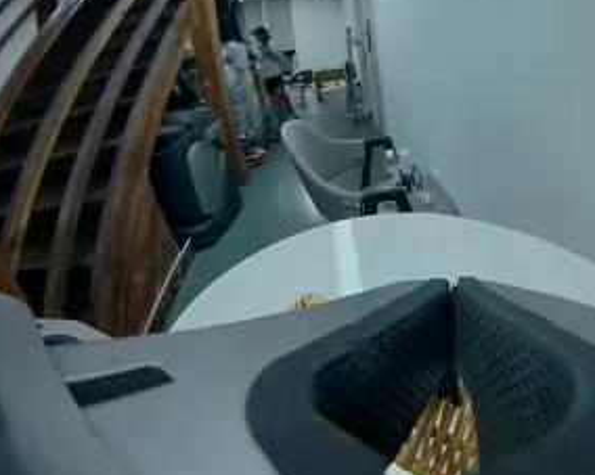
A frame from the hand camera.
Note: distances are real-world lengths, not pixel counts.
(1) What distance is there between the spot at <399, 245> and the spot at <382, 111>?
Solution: Roughly 2.51 m.
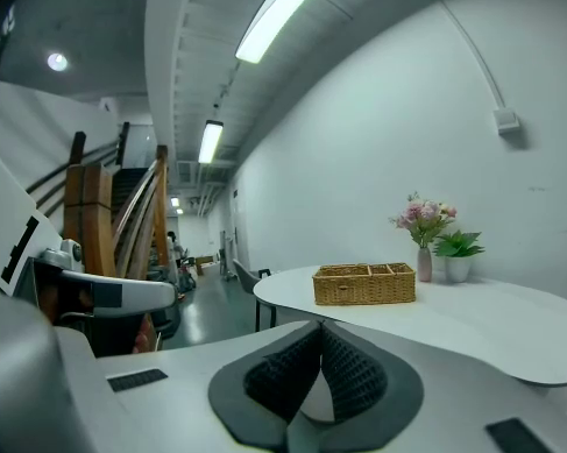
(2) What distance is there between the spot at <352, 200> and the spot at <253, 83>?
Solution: Roughly 1.87 m.
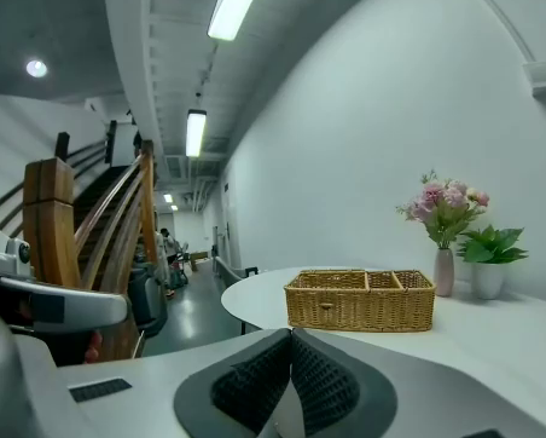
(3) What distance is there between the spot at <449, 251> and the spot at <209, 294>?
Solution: Roughly 3.28 m.
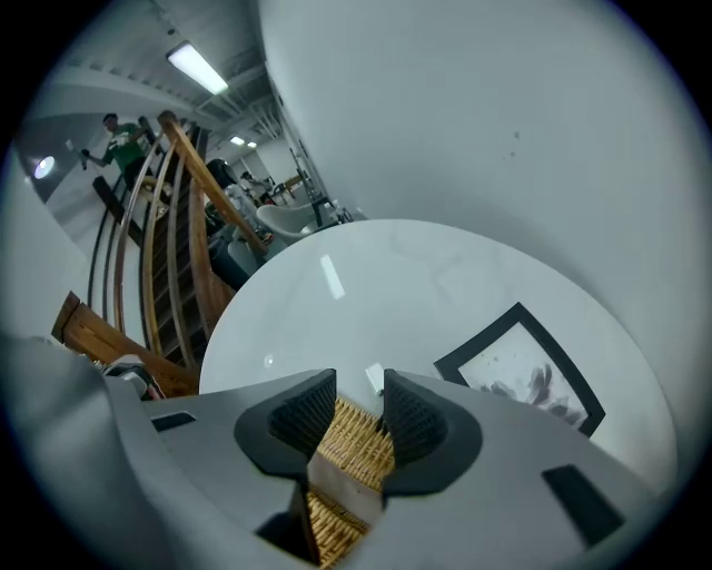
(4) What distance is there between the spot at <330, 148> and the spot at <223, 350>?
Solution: Roughly 1.20 m.
